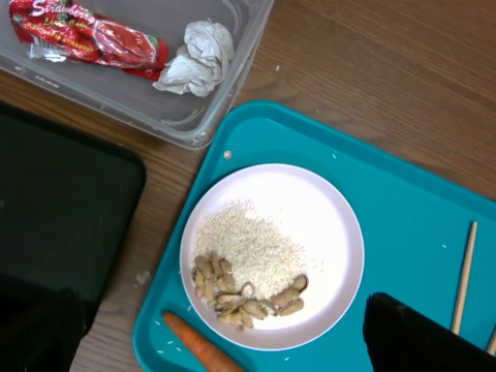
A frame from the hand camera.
Q: Which vertical direction in the image takes the gripper away from the red wrapper, down or up?
A: down
Q: Relative to the gripper, is the teal serving tray seen at x=415, y=211 on the left side?
A: No
Q: Right or left — which way should the gripper go to line up with the round white plate seen at x=293, y=197?
A: right
